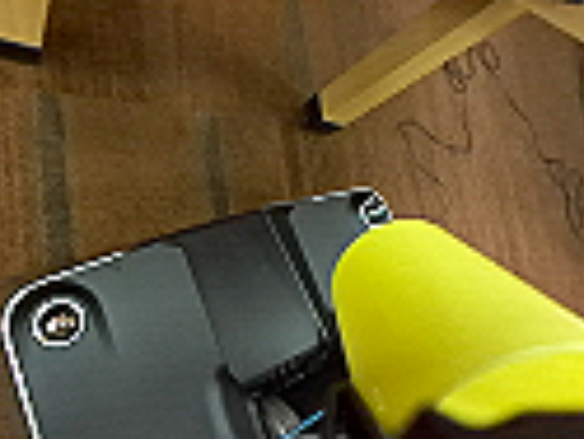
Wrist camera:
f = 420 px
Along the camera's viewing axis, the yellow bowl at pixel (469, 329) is 4.7 in out.
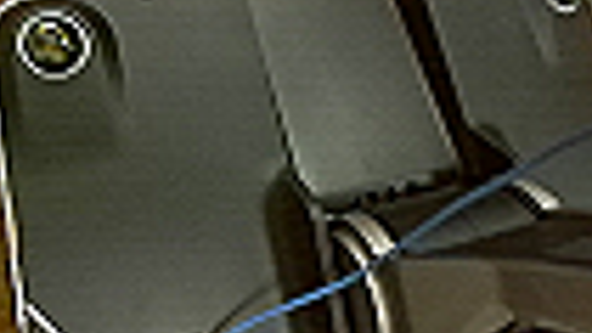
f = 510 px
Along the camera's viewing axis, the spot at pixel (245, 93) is 17.6 in out.
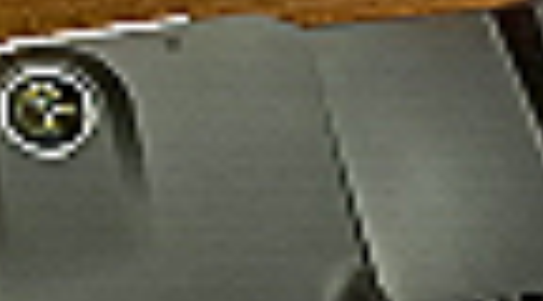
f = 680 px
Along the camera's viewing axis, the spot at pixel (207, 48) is 18.4 in out.
